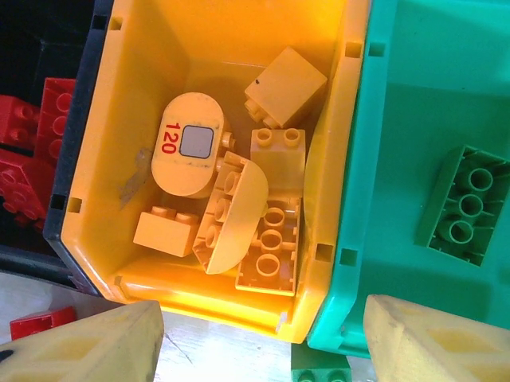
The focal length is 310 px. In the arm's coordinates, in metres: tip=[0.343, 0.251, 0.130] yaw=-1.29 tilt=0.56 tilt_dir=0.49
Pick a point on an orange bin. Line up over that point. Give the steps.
Orange bin: at (200, 286)
Spot straight below the gripper: (281, 274)
Error right in the picture ≈ -0.044 m
Error up in the picture ≈ -0.006 m
Picture right, in the arm's axes = (cos(yaw), sin(yaw)) = (cos(-1.29), sin(-1.29)) = (0.277, -0.961)
Picture up, in the arm's axes = (-sin(yaw), cos(yaw)) = (0.961, 0.277)
Move = error right · picture right + error up · picture up = -0.044 · (0.277, -0.961) + (-0.006) · (0.961, 0.277) = (-0.018, 0.041) m
New position = tip + move = (0.343, 0.251) + (-0.018, 0.041) = (0.325, 0.292) m
Length of the move = √((-0.018)² + 0.041²) = 0.045 m
Lined up to begin with (within 0.02 m)? 0.045 ≥ 0.02, so no
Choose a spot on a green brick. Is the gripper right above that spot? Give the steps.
Green brick: at (466, 204)
Spot straight below the gripper: (281, 274)
Error right in the picture ≈ 0.108 m
Error up in the picture ≈ 0.035 m
Picture right, in the arm's axes = (cos(yaw), sin(yaw)) = (cos(-1.29), sin(-1.29)) = (0.277, -0.961)
Picture up, in the arm's axes = (-sin(yaw), cos(yaw)) = (0.961, 0.277)
Move = error right · picture right + error up · picture up = 0.108 · (0.277, -0.961) + 0.035 · (0.961, 0.277) = (0.064, -0.094) m
New position = tip + move = (0.343, 0.251) + (0.064, -0.094) = (0.407, 0.157) m
Length of the move = √(0.064² + (-0.094)²) = 0.114 m
Lined up (within 0.02 m)? 0.114 ≥ 0.02, so no
